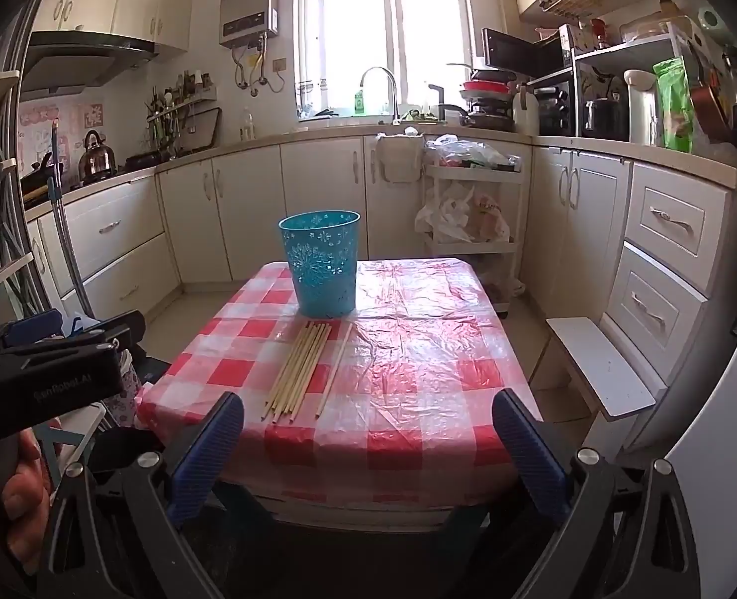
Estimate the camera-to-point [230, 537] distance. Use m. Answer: Roughly 0.49 metres from the viewpoint.
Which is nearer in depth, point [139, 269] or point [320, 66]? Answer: Looks like point [139, 269].
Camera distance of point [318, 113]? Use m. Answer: Roughly 1.62 metres from the viewpoint.
